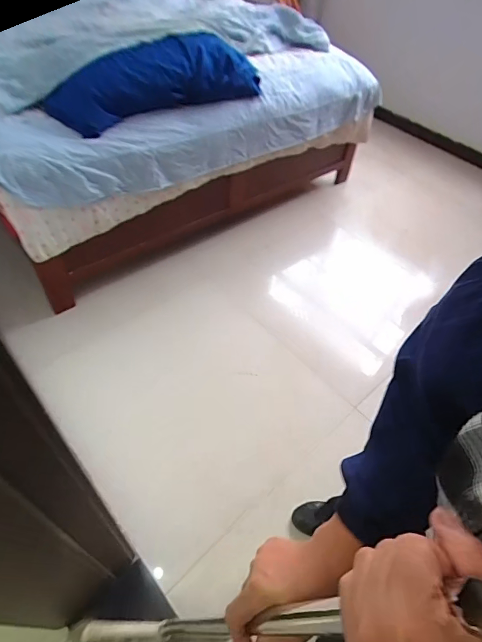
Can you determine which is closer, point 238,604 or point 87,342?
point 238,604

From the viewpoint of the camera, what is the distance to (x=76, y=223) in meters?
1.230

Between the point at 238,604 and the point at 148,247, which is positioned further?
the point at 148,247

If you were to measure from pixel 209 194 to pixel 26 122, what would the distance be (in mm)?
645

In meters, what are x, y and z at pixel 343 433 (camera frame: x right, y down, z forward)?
(0.330, 0.362, 1.243)

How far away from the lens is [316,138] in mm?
1704

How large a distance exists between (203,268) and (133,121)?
751mm

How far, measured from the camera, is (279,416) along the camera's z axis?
4.244 ft

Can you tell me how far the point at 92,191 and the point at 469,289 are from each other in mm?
1174

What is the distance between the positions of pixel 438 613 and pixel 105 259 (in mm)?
1415

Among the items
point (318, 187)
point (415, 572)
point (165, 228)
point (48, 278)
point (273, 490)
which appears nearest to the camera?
point (415, 572)

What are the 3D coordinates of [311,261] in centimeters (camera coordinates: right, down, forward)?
(43.9, -37.2, 240.0)

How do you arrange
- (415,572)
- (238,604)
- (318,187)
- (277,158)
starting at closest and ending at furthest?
(415,572) → (238,604) → (277,158) → (318,187)

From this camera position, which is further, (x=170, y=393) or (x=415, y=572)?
(x=170, y=393)

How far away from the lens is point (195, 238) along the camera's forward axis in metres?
1.692

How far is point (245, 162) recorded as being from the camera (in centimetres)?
150.6

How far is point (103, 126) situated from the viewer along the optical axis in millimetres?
1237

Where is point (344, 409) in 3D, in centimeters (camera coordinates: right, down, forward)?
(34.5, 29.5, 128.7)

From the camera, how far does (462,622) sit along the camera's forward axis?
17.0cm

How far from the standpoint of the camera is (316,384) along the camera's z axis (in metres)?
1.343

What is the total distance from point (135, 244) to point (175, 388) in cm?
55.3

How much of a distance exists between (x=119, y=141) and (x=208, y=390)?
2.747 feet

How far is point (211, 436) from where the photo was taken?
49.12 inches
